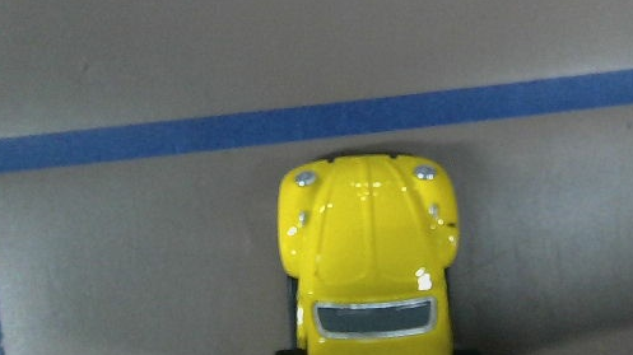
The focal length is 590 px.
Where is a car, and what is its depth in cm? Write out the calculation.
Pixel: (371, 281)
Edge pixels: (296, 315), (450, 312)
Size in pixels = sqrt((450 - 296)**2 + (315 - 312)**2) = 154 px
Real size ~ 3.8 cm
Depth = focal length * real size / size in pixels = 590 * 3.8 / 154 = 14.6 cm
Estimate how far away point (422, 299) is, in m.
0.142
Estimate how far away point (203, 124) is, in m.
0.175
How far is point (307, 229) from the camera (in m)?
0.150
